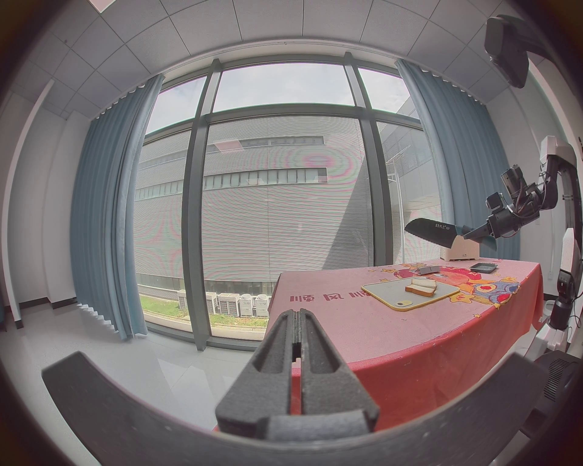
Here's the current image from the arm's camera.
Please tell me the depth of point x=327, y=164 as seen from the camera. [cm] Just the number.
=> 22.9
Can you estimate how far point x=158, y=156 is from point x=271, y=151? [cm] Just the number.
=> 21.5
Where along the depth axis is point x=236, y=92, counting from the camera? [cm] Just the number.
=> 22.7
